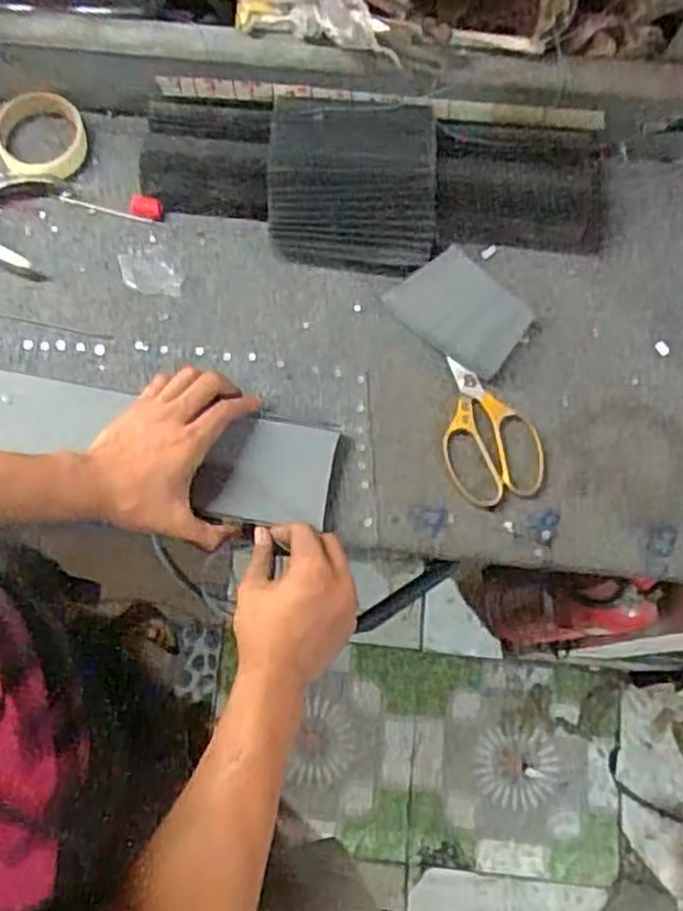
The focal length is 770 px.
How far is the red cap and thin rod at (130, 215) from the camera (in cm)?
75.9
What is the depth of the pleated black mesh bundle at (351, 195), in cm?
72.3
